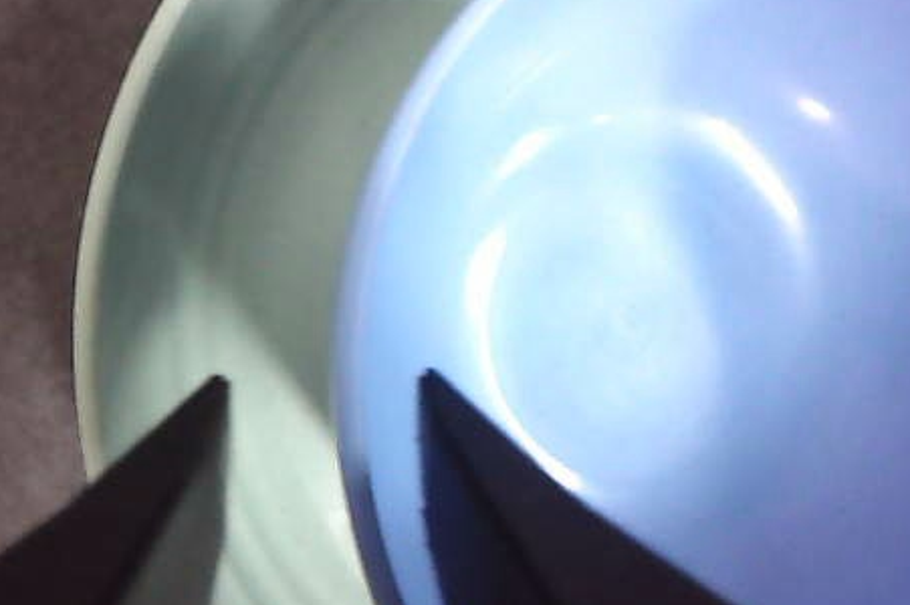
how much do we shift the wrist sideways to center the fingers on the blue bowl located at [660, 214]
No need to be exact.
6 cm to the right or so.
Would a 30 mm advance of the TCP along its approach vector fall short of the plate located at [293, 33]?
yes
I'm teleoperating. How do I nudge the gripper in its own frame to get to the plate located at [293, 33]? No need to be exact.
The TCP reaches the plate located at [293, 33] after a tool-frame translation of 1 cm to the left, 4 cm up and 5 cm forward.
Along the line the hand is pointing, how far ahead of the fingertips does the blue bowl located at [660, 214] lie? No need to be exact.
The blue bowl located at [660, 214] is 5 cm ahead.
